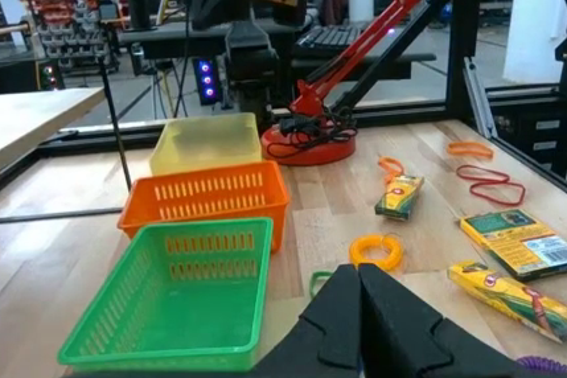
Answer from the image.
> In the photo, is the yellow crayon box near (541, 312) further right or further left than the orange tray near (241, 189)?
right
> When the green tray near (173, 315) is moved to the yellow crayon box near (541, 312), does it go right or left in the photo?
right
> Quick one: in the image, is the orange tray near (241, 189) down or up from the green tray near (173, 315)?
up
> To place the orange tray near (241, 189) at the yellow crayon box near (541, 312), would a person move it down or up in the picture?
down
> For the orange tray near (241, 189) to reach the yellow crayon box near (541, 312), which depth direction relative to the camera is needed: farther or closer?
closer
